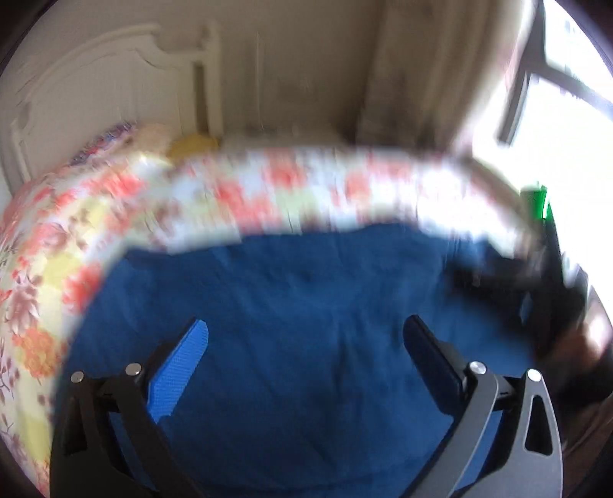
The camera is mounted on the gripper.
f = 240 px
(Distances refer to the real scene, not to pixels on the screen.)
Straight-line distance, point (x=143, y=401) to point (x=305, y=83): 46 in.
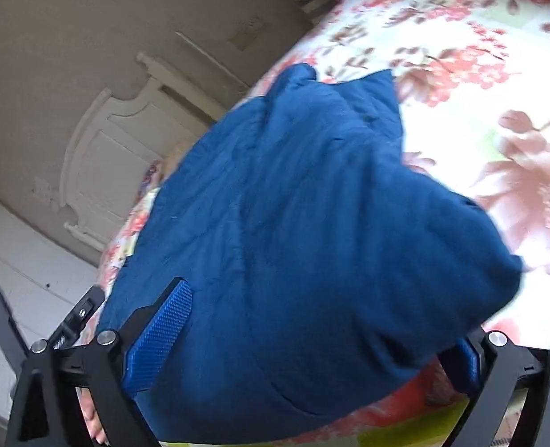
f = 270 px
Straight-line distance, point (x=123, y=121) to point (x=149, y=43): 17 in.
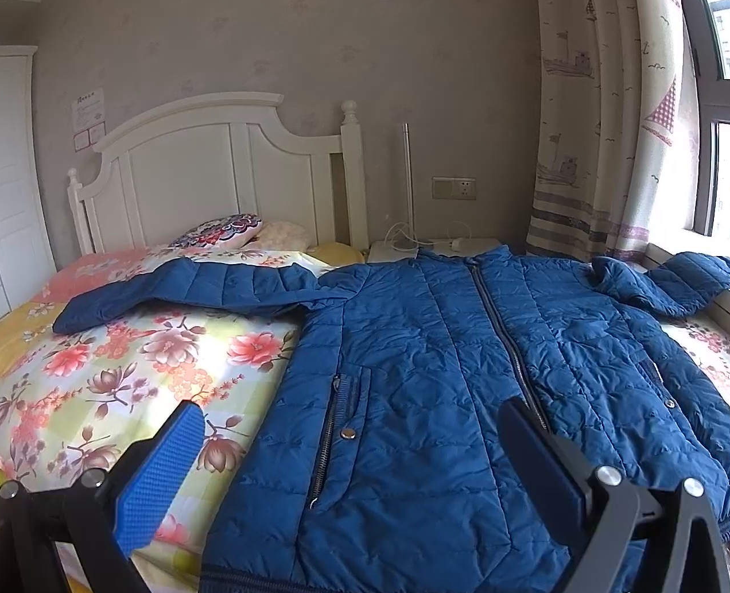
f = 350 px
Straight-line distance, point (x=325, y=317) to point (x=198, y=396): 8 in.
